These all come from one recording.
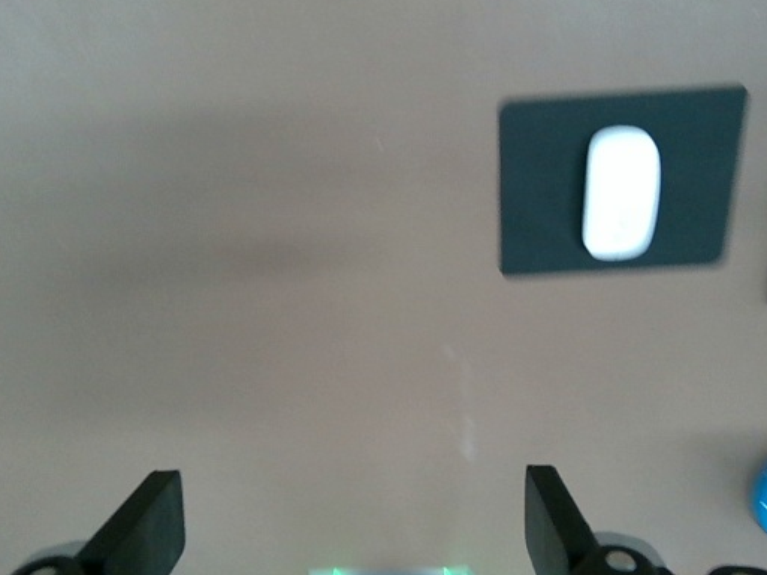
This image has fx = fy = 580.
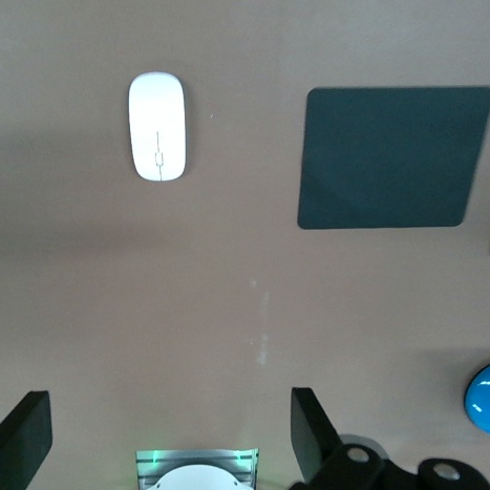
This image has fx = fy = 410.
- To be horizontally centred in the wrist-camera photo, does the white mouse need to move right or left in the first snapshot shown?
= left
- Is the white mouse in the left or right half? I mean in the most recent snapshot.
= left
